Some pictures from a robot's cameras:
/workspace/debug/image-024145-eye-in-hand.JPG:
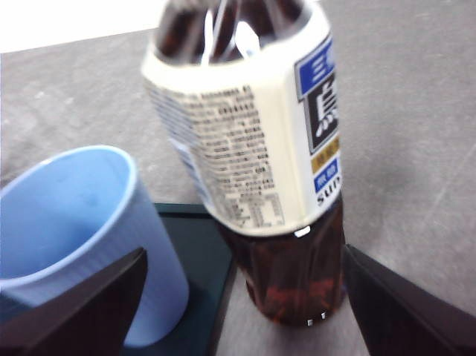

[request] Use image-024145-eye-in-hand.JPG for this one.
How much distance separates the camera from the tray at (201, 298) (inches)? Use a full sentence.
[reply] The z-distance from the camera to the tray at (201, 298) is 8.9 inches.
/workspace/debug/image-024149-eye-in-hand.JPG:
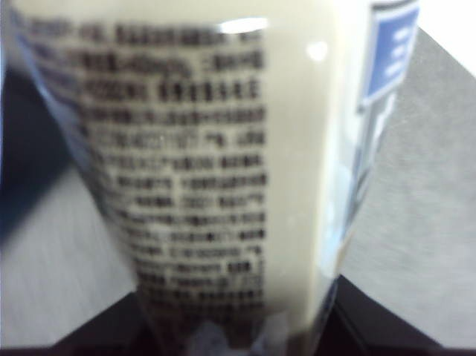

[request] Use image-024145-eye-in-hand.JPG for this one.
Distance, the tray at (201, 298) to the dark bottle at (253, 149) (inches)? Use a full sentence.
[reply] The tray at (201, 298) and the dark bottle at (253, 149) are 6.1 inches apart.
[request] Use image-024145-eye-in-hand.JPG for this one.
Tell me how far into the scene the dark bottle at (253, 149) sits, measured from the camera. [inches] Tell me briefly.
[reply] The depth of the dark bottle at (253, 149) is 4.2 inches.
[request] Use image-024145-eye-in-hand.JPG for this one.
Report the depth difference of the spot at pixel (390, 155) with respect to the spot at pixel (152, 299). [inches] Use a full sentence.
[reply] The depth gap between the spot at pixel (152, 299) and the farther spot at pixel (390, 155) is 3.9 inches.
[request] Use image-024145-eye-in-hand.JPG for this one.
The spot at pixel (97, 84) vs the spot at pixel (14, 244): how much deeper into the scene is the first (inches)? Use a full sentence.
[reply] The spot at pixel (97, 84) is farther from the camera than the spot at pixel (14, 244) by 13.3 inches.
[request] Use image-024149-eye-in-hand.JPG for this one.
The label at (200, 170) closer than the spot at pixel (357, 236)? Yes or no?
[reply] Yes
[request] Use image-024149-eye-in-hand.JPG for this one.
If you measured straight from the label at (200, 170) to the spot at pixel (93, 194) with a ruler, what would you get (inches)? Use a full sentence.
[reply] In the real scene, the label at (200, 170) and the spot at pixel (93, 194) are separated by 0.9 inches, point to point.
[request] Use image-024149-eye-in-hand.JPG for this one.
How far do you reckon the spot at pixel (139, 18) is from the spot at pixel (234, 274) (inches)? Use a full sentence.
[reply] The straight-line distance between the spot at pixel (139, 18) and the spot at pixel (234, 274) is 1.7 inches.
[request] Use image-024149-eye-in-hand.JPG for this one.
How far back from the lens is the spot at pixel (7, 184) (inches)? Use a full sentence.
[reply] From where the picture was taken, the spot at pixel (7, 184) is about 8.2 inches away.
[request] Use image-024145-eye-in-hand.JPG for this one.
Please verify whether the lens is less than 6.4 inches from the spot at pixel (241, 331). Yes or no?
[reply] No
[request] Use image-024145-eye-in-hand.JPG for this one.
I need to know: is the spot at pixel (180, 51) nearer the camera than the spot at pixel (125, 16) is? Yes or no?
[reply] Yes
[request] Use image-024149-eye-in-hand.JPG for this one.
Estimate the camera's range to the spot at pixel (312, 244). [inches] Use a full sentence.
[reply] Measured from the camera, the spot at pixel (312, 244) is 2.4 inches away.
